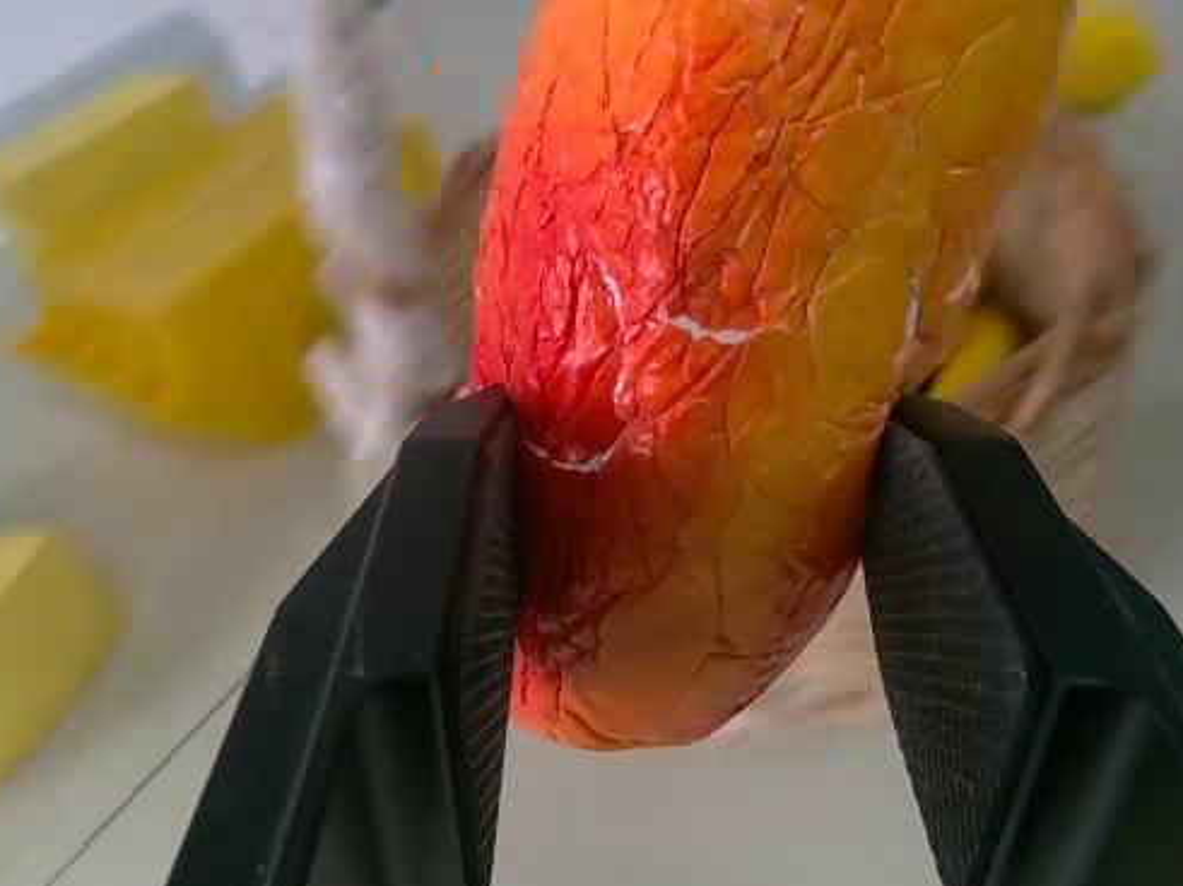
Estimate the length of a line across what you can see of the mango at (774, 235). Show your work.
True size: about 4.5 cm
Edges: (498, 161), (975, 290)
Size in the image = sqrt((975 - 498)^2 + (290 - 161)^2) = 494 px
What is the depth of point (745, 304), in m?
0.08
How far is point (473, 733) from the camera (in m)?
0.07
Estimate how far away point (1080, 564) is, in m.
0.07
